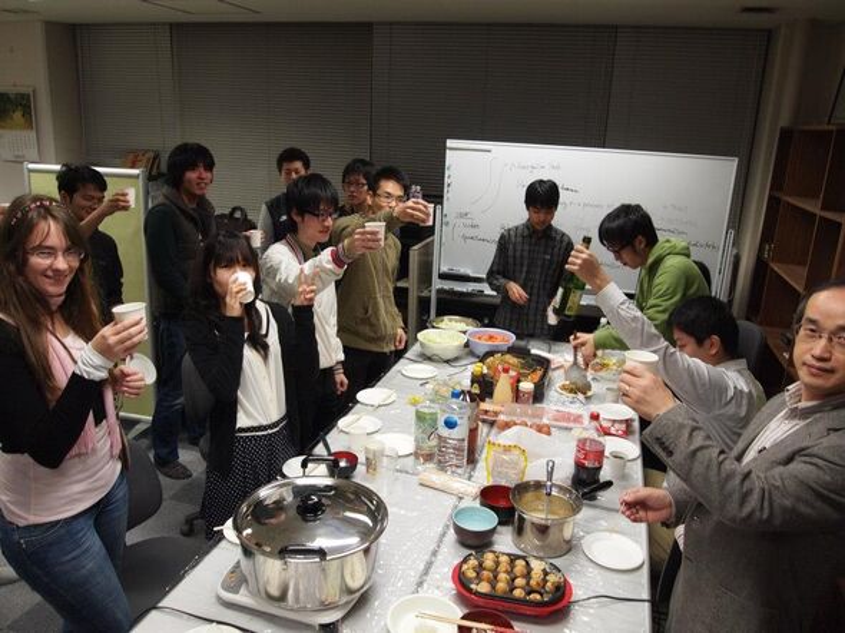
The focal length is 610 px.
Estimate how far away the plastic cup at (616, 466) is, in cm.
188.4
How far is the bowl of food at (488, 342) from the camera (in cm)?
286.5
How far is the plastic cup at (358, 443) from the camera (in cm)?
190.8
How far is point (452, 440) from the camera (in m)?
1.848
